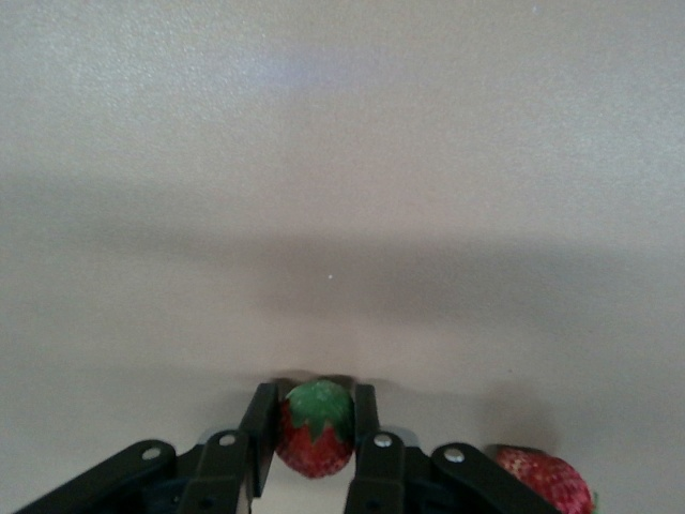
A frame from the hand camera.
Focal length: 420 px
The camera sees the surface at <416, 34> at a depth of 14 centimeters.
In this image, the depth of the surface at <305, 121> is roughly 14 centimeters.
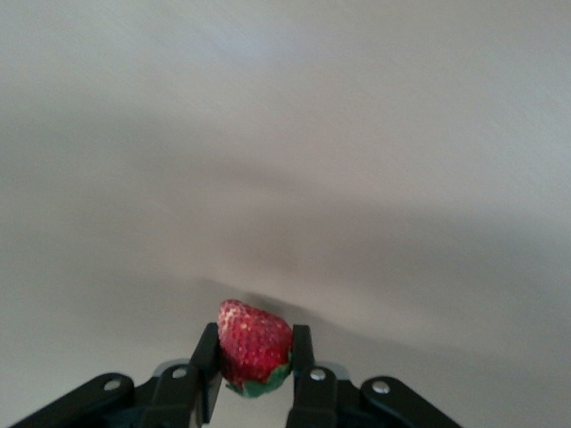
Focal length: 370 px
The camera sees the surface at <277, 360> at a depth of 13 centimeters.
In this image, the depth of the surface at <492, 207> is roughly 15 centimeters.
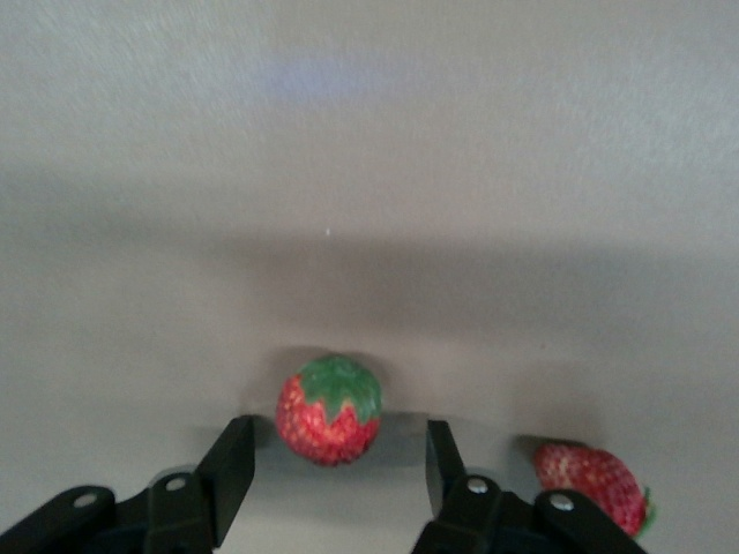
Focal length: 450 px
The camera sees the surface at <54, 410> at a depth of 15 centimeters.
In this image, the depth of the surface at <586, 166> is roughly 13 centimeters.
